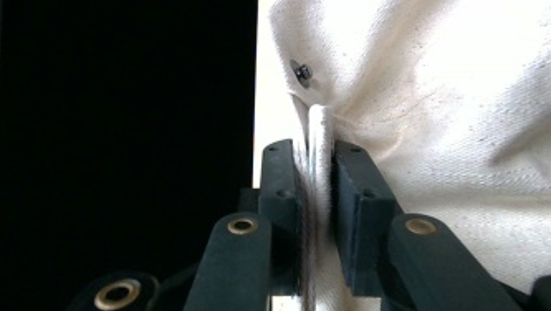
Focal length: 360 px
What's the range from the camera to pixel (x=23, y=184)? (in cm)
About 93.9 cm.
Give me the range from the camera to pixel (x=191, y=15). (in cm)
About 117.8 cm.
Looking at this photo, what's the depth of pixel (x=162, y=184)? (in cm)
About 113.2 cm.
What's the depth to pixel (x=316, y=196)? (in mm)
About 95 mm.
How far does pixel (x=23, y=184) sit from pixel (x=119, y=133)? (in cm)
About 27.0 cm.
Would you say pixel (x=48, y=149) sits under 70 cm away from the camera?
No.
